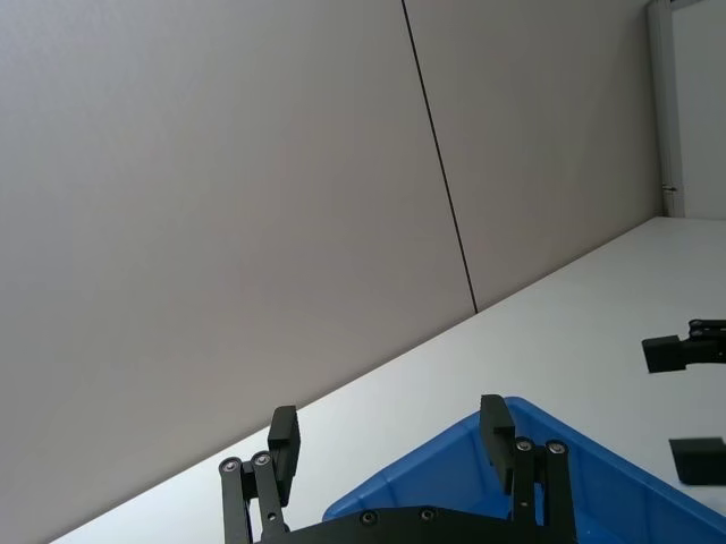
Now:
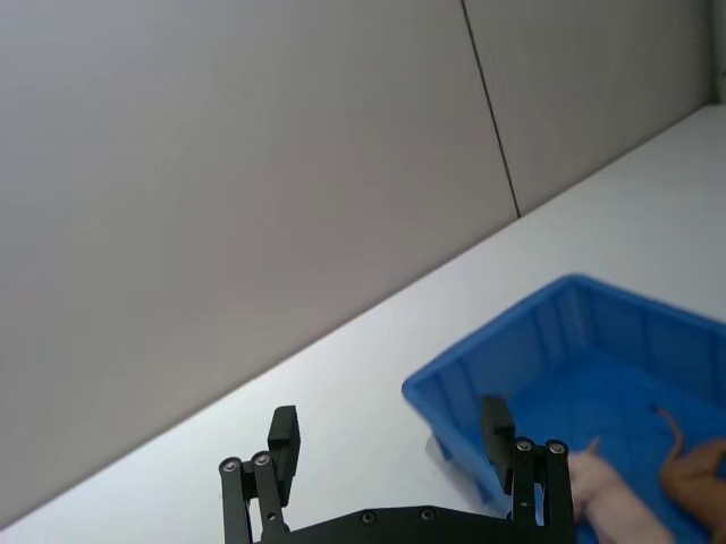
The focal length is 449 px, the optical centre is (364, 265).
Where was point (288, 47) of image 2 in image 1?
[252, 136]
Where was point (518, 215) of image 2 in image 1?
[475, 310]
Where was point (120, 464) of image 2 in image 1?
out of view
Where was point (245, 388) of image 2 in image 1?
[170, 484]
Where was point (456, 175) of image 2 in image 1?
[414, 268]
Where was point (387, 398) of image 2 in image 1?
[317, 514]
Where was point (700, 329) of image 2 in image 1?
[634, 481]
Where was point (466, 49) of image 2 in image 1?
[430, 149]
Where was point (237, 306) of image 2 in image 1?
[172, 393]
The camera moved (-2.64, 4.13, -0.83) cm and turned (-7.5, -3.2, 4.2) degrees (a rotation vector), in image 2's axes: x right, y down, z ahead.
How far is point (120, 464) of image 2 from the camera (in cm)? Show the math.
Same point in image 1: out of view, so can't triangulate
Estimated depth: about 48.1 cm
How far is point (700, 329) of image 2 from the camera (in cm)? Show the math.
Same point in image 1: (634, 481)
Lens distortion: small
Corrected for the turn = (634, 481) rotated by (7.5, 3.2, -4.2) degrees = (668, 398)
Parallax in y = 398 - 329 = 69 px
Pixels from centre = 398 - 265 = 133 px
Depth = (focal length * move down - pixels from centre * move ahead) / parallax = (449 * 4.13 - 133 * (-0.83)) / 69 = (1854.37 - (-110.39)) / 69 = 1964.76 / 69 = 28.5 cm
